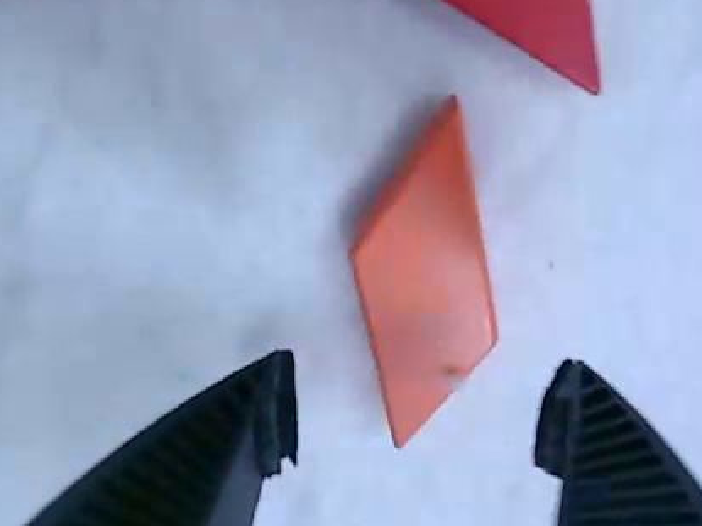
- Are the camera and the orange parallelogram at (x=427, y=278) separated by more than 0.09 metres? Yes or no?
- Yes.
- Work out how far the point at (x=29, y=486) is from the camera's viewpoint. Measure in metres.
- About 0.188 metres.
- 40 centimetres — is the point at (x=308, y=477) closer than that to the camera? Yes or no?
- Yes.
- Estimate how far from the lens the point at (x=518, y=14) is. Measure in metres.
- About 0.136 metres.
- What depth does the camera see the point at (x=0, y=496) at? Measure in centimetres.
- About 19.0 centimetres.
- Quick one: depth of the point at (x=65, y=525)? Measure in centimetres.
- About 8.7 centimetres.
